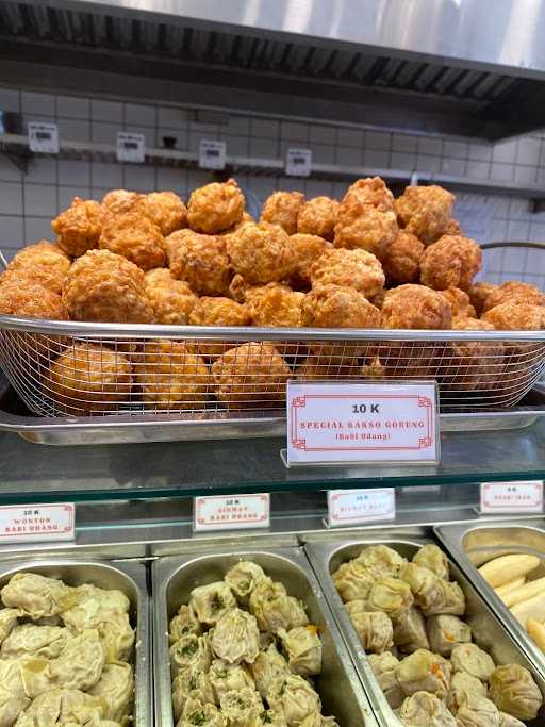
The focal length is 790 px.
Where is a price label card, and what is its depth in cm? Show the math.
Position in the image: (362, 423)
Endpoints: (287, 423), (436, 423)
Size in the image = 436 - 287 = 149 px
Real size ≈ 9.3 cm
Distance = focal length × real size / size in the image = 790 × 9.3 / 149 = 49.3 cm
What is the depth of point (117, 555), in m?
0.646
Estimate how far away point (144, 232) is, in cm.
64.0
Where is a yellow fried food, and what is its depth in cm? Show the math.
Position in the image: (106, 290)
Endpoints: (66, 276), (150, 307)
Size in the image = √((150 - 66)² + (307 - 276)²) = 90 px
Real size ≈ 5.9 cm
Distance = focal length × real size / size in the image = 790 × 5.9 / 90 = 51.8 cm
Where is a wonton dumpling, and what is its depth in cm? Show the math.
Position in the image: (236, 638)
Endpoints: (235, 663), (236, 608)
Size in the image = √((236 - 235)² + (663 - 608)²) = 55 px
Real size ≈ 4.1 cm
Distance = focal length × real size / size in the image = 790 × 4.1 / 55 = 58.9 cm
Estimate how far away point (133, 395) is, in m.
0.528
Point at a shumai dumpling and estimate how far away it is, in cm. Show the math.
Position in the image: (302, 649)
Endpoints: (296, 627), (310, 675)
Size in the image = √((310 - 296)² + (675 - 627)²) = 50 px
Real size ≈ 3.7 cm
Distance = focal length × real size / size in the image = 790 × 3.7 / 50 = 58.5 cm
